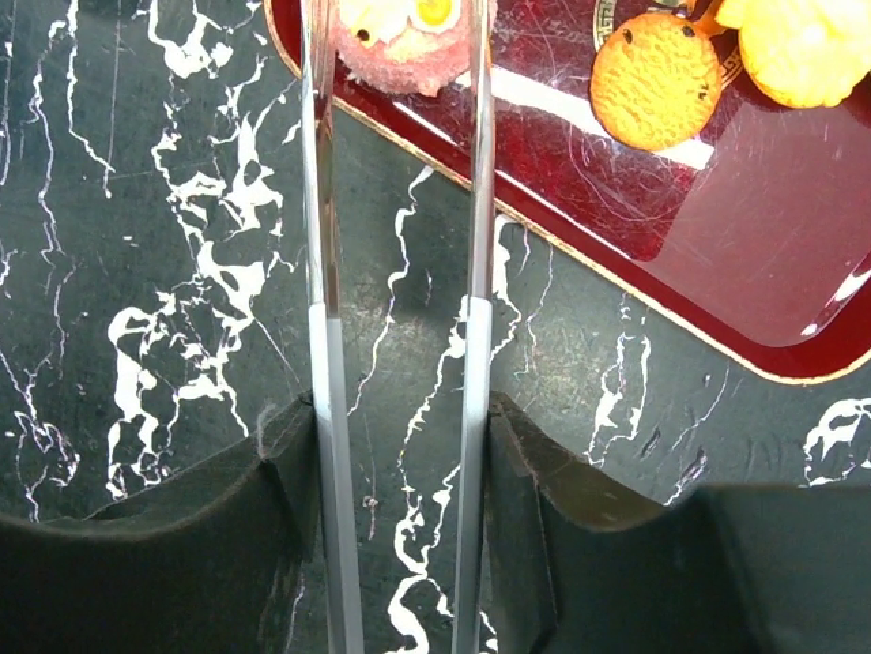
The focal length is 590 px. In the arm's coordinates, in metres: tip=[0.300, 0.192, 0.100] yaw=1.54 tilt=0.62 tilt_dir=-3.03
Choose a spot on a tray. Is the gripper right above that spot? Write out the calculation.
Tray: pixel (783, 230)
Spot straight below the gripper: (432, 320)
Offset right in the image ≈ 0.127 m
Offset up in the image ≈ 0.036 m
Image right, in the arm's axes = (cos(yaw), sin(yaw)) = (cos(1.54), sin(1.54)) = (0.031, 1.000)
Image up, in the arm's axes = (-sin(yaw), cos(yaw)) = (-1.000, 0.031)
Move = offset right × image right + offset up × image up = 0.127 × (0.031, 1.000) + 0.036 × (-1.000, 0.031) = (-0.032, 0.128) m
Target = tip + move = (0.300, 0.192) + (-0.032, 0.128) = (0.268, 0.320) m
Distance to move = √((-0.032)² + 0.128²) = 0.132 m
Lined up (within 0.02 m)? 0.132 ≥ 0.02, so no
